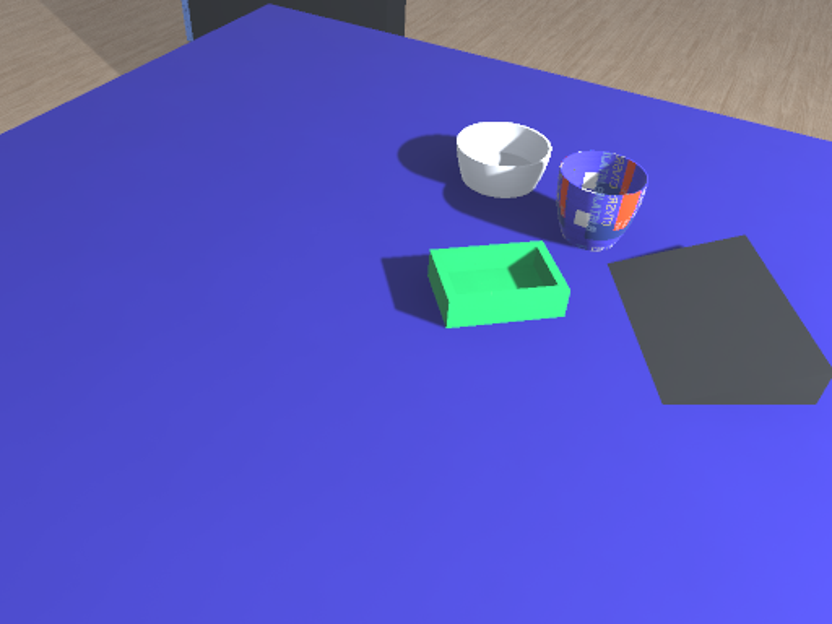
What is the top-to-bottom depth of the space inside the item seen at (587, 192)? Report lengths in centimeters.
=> 4.8 cm
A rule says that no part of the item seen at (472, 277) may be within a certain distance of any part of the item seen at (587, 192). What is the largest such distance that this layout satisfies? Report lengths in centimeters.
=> 3.1 cm
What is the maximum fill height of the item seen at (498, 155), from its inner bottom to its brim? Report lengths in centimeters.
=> 2.4 cm
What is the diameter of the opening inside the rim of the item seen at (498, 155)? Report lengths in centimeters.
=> 6.9 cm
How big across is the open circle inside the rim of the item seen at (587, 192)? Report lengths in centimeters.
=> 5.7 cm
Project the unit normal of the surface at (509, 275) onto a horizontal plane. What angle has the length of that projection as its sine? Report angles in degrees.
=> 2 degrees
